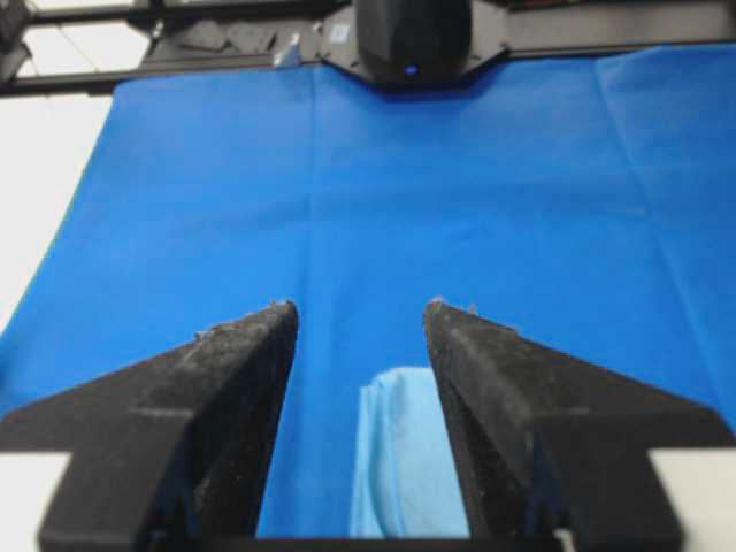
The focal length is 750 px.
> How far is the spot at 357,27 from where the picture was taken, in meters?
It's 0.783m away.
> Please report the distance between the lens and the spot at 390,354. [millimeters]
Roughly 524mm from the viewpoint.
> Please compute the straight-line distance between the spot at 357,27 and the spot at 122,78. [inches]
Estimated: 10.2in.
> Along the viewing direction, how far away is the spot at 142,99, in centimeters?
That's 77.6cm.
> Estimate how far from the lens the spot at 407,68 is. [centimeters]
The spot at 407,68 sits about 75.7cm away.
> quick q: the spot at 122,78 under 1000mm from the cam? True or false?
True.
